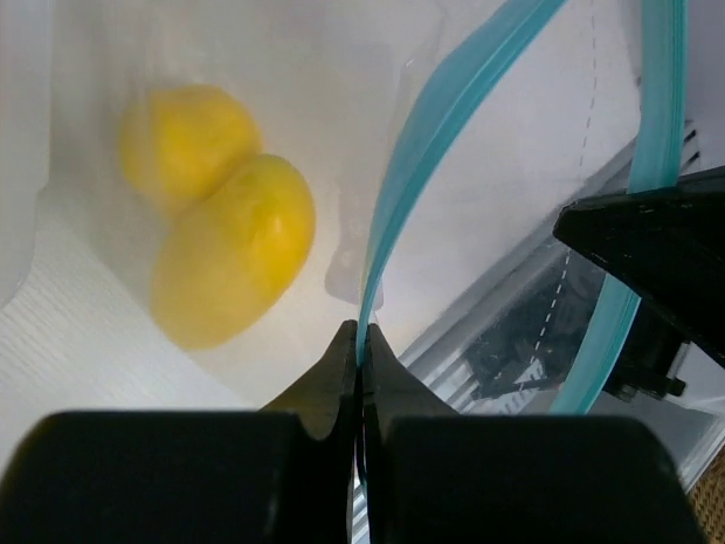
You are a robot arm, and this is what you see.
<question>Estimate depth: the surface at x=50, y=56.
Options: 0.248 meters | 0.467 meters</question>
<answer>0.248 meters</answer>
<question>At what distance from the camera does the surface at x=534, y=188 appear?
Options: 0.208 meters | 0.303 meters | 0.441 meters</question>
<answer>0.441 meters</answer>
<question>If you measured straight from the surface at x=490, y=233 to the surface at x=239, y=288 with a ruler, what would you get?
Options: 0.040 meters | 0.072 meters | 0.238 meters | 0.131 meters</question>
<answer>0.238 meters</answer>
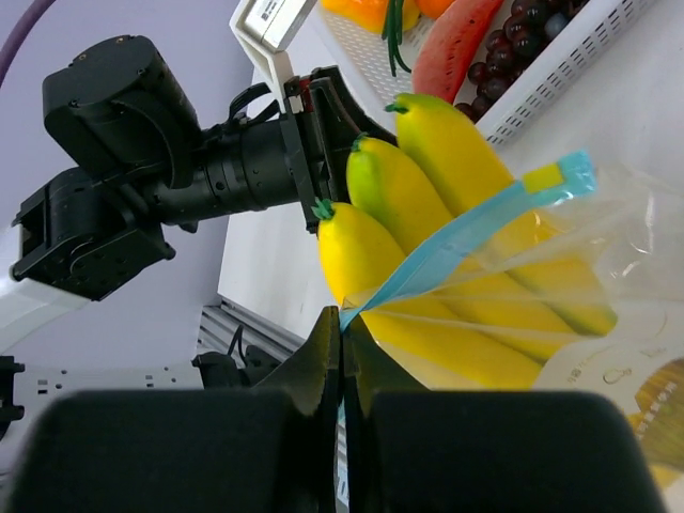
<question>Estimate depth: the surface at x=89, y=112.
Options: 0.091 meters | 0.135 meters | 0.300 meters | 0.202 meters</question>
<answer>0.202 meters</answer>
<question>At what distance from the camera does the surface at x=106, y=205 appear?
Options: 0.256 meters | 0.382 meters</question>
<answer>0.256 meters</answer>
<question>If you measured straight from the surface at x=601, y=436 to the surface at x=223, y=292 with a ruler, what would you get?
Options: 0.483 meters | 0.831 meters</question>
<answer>0.831 meters</answer>
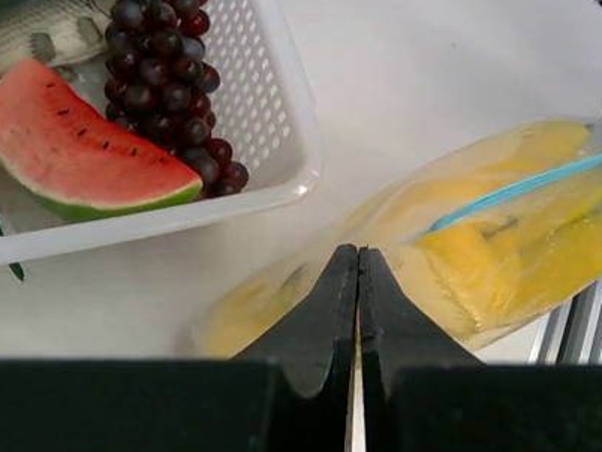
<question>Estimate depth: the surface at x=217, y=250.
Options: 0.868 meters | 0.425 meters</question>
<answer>0.425 meters</answer>
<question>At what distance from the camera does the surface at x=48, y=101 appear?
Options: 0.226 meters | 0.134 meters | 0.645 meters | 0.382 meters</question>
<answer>0.382 meters</answer>
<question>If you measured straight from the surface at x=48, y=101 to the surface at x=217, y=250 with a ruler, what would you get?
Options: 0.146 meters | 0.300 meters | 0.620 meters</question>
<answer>0.146 meters</answer>
